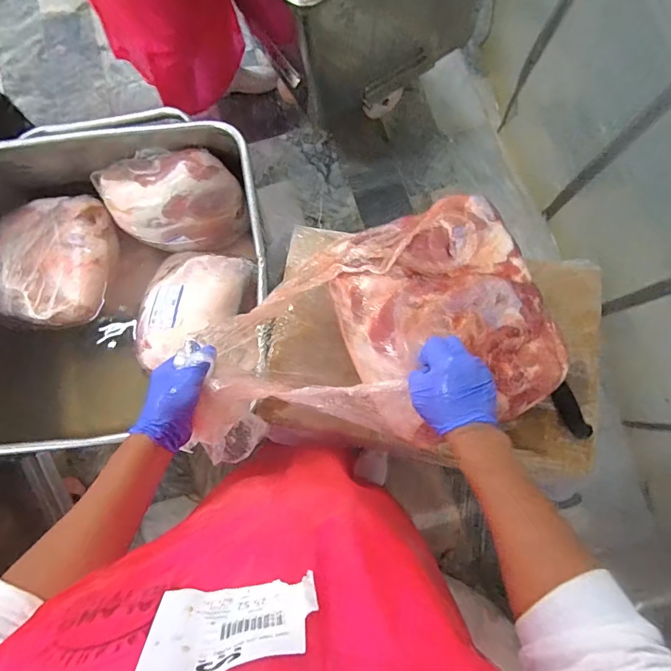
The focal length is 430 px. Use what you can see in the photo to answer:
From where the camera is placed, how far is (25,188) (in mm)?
1027

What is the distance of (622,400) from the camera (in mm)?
1405

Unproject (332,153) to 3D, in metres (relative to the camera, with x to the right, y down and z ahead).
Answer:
(-0.013, -0.692, 1.627)

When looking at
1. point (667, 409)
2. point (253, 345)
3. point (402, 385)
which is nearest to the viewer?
point (402, 385)

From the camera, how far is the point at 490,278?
2.023 feet

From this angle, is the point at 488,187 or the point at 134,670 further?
the point at 488,187

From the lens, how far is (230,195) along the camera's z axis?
1036 mm

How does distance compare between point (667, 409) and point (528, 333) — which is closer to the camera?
point (528, 333)

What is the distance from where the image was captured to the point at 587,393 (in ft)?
2.426

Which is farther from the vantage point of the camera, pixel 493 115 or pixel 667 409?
pixel 493 115

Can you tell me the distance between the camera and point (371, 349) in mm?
620

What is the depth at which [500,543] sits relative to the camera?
41.9cm

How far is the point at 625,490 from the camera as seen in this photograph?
1429mm

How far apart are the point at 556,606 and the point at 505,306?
14.51 inches

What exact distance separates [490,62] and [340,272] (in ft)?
6.241

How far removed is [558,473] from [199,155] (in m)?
0.978

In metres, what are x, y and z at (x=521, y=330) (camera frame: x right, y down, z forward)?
(0.263, -0.006, 0.605)

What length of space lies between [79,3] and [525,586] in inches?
92.52

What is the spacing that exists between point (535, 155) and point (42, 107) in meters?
1.877

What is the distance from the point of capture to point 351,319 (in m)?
0.652

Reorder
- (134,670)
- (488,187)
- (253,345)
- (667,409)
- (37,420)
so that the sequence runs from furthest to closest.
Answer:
(488,187)
(667,409)
(37,420)
(253,345)
(134,670)

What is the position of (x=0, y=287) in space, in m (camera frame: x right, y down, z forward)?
(-0.789, -0.113, 1.009)

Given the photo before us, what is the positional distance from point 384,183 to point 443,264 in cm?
111.7
